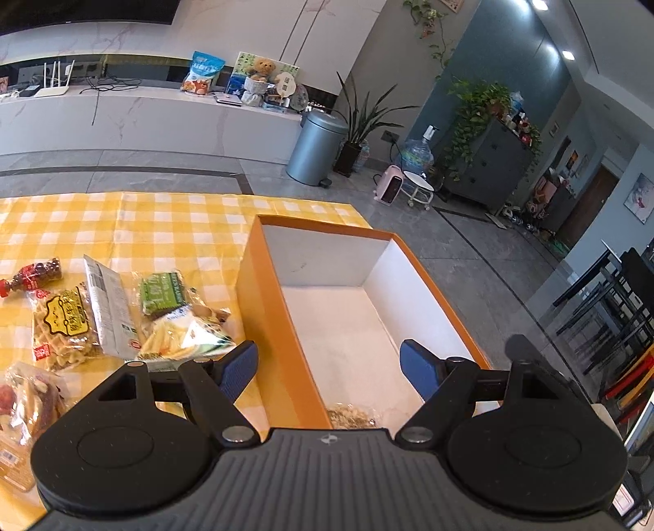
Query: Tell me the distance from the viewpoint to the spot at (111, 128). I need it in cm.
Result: Around 109.7 centimeters.
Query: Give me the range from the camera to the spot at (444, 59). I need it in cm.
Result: That's 185.9 centimeters.
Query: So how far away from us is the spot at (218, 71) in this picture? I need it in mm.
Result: Close to 1352 millimeters.
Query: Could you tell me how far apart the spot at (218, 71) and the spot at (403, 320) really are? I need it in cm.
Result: 167.5 centimeters
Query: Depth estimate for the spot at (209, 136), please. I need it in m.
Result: 1.419 meters, roughly.
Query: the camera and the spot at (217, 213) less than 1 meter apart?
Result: yep
